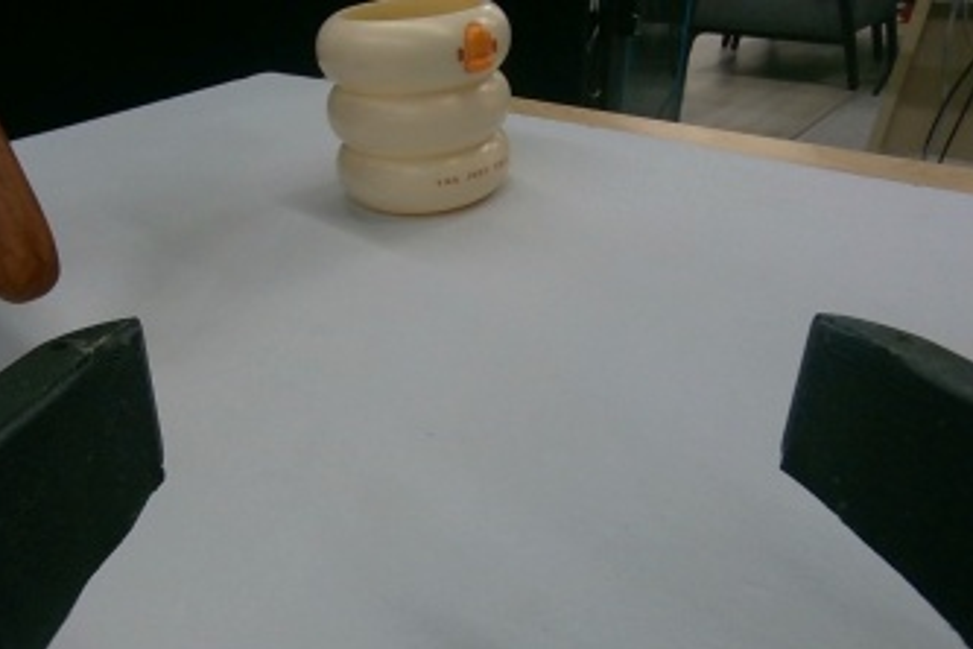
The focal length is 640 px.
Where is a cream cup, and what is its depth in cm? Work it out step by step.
Pixel: (398, 48)
Edges: (317, 48), (506, 48)
Size in the image = 506 - 317 = 189 px
True size ≈ 9.7 cm
Depth = focal length · true size / size in the image = 640 · 9.7 / 189 = 32.8 cm
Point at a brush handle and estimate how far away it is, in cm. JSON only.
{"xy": [7, 232], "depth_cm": 22.4}
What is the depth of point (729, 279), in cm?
28.1
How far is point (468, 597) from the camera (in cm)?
16.6
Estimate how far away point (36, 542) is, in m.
0.06
